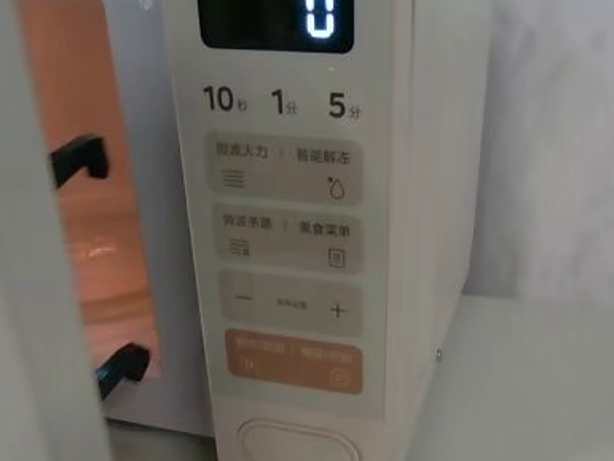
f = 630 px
How do the display and the button compare, which is closer to the camera?
=> the display
Give me the longest visible dimension of the orange key.
=> 58 millimetres
If I'm looking through this camera, how far away is the orange key?
=> 254 millimetres
